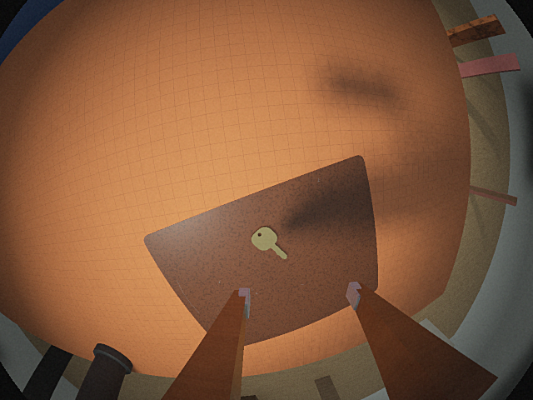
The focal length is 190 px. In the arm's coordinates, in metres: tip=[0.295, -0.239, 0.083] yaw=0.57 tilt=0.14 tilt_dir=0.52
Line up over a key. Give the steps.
Key: pixel (266, 241)
Going straight down, the gripper lands at: (274, 238)
Gap right in the picture ≈ -0.009 m
Gap up in the picture ≈ -0.003 m
Picture right, in the arm's axes = (cos(yaw), sin(yaw)) = (cos(0.57), sin(0.57)) = (0.842, 0.540)
Picture up, in the arm's axes = (-sin(yaw), cos(yaw)) = (-0.540, 0.842)
Move = gap right × picture right + gap up × picture up = -0.009 × (0.842, 0.540) + (-0.003) × (-0.540, 0.842) = (-0.006, -0.007) m
Goal = tip + move = (0.295, -0.239) + (-0.006, -0.007) = (0.289, -0.246) m
Distance to move = √((-0.006)² + (-0.007)²) = 0.009 m
Lined up before the move (within 0.02 m)? 0.009 < 0.02, so yes
